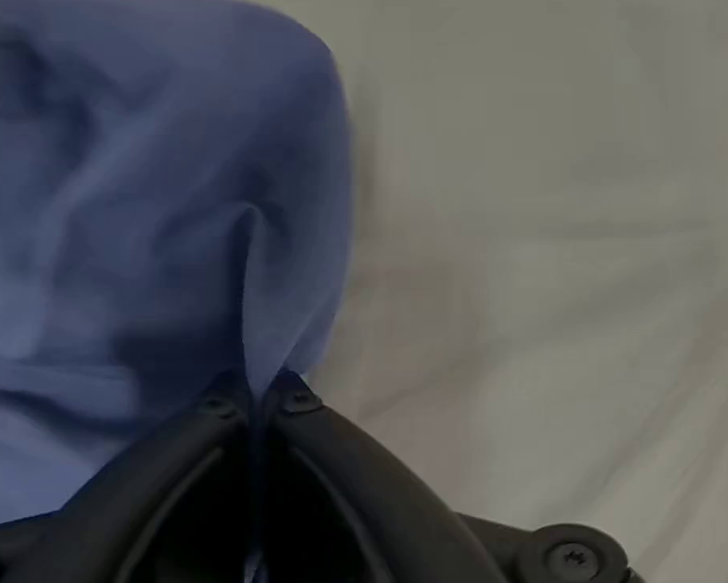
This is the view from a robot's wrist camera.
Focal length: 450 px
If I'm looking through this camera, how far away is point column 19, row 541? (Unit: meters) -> around 0.050 meters
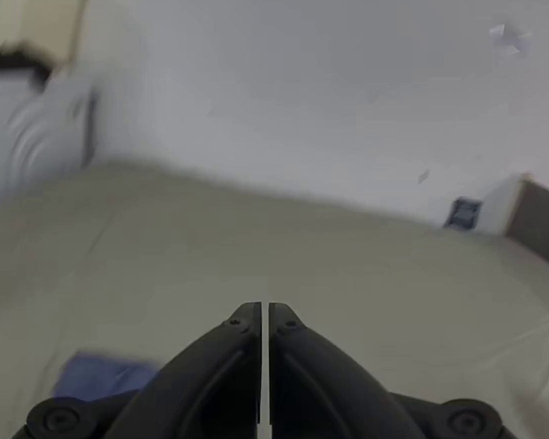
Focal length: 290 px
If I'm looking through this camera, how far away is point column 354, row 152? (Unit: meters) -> around 1.177 meters
